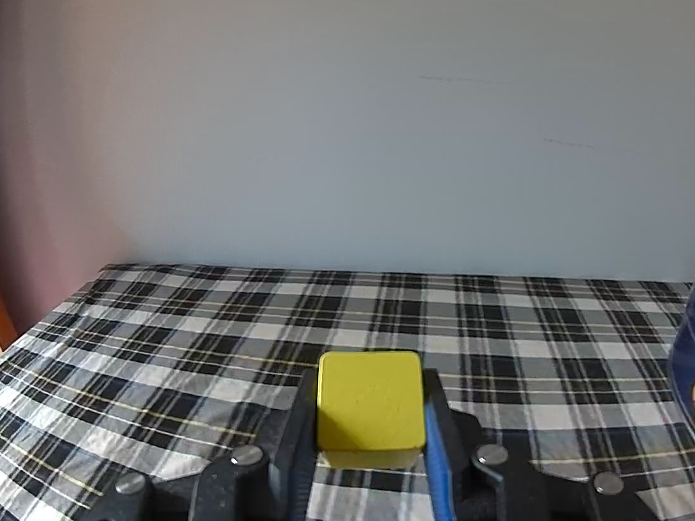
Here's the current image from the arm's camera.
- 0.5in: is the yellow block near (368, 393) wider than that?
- yes
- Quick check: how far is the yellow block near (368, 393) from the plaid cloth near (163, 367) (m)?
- Around 0.224m.
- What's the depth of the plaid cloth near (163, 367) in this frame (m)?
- Looks like 0.260m.
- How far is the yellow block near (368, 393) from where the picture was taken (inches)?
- It's about 4.0in away.
